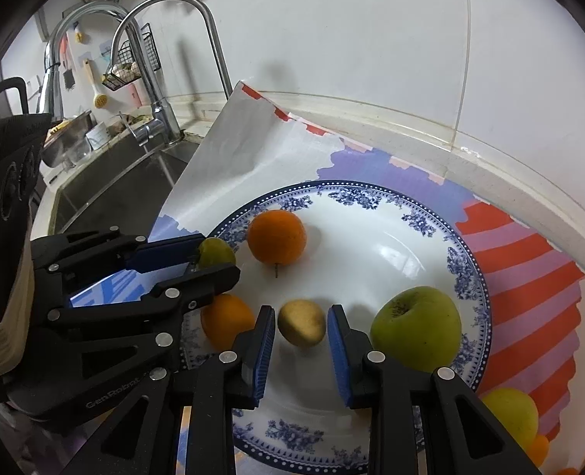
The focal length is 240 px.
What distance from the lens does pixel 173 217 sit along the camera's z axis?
0.259 metres

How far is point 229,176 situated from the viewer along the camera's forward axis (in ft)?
0.878

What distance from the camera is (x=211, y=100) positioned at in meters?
0.406

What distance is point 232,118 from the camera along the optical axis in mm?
232

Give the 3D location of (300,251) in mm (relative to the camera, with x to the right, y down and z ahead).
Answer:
(5, 9, 155)

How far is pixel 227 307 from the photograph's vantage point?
0.412 feet

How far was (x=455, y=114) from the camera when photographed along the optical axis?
162 mm

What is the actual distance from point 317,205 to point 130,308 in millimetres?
160

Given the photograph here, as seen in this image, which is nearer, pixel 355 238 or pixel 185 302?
pixel 185 302

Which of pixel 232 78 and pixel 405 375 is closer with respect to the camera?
pixel 405 375

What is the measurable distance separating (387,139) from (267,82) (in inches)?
7.76

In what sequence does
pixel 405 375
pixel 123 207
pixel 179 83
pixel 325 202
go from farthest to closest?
pixel 179 83 → pixel 123 207 → pixel 325 202 → pixel 405 375

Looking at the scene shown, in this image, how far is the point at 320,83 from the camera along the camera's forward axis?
244 mm

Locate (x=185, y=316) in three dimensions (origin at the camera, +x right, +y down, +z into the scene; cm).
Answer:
(-7.2, 5.3, 14.2)

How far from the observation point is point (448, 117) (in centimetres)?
17.0

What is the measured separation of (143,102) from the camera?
703 millimetres

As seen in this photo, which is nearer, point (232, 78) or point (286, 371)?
point (286, 371)

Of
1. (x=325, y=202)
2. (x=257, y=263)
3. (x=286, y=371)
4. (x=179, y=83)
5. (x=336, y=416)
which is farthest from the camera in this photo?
(x=179, y=83)

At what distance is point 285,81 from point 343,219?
0.222m

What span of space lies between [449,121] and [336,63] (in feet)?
0.448

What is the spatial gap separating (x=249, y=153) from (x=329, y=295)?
7.67 inches

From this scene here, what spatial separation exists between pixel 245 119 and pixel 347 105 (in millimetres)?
119

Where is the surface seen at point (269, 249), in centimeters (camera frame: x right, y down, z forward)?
(-1.4, 0.7, 15.0)
